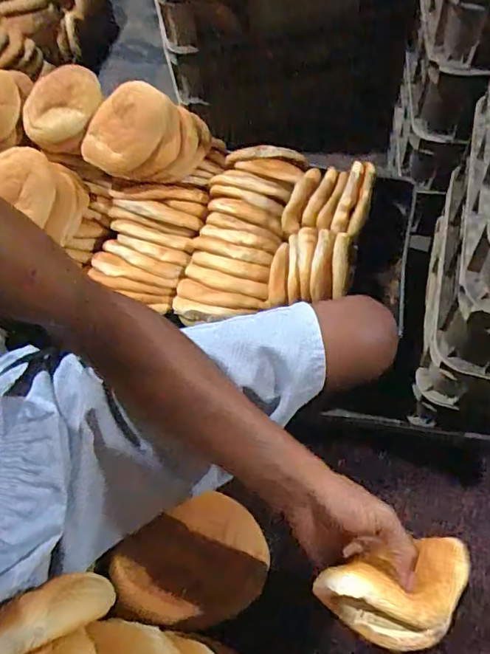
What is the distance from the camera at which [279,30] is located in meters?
1.066

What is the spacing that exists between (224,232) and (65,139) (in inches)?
12.40

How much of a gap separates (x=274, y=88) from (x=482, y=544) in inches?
39.14

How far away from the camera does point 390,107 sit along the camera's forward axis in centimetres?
112.3

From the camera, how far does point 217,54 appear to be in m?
1.101

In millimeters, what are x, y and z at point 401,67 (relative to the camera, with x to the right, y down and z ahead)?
(331, -550, 1106)

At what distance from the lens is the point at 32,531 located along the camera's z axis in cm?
46.4

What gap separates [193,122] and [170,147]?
106 millimetres

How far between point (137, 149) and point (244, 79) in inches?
16.21

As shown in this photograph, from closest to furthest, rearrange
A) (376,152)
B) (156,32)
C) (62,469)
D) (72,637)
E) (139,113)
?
(72,637)
(62,469)
(139,113)
(376,152)
(156,32)

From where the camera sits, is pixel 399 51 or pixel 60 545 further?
pixel 399 51

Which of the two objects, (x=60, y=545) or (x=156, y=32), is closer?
(x=60, y=545)

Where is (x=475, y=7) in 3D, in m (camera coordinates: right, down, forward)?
(0.343, -0.475, 0.777)

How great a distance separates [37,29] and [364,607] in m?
1.514

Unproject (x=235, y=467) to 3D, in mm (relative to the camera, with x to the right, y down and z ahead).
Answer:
(-9, 126, 468)

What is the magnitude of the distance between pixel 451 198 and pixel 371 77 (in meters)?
0.392

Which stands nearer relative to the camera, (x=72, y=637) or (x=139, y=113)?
(x=72, y=637)

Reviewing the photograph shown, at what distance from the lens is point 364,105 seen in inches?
45.45

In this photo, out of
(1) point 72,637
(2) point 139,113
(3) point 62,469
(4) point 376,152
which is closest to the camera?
(1) point 72,637

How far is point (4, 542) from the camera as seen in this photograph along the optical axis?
451 millimetres

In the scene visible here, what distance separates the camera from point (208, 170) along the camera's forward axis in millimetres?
969

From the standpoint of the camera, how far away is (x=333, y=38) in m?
1.125

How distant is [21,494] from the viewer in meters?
0.471
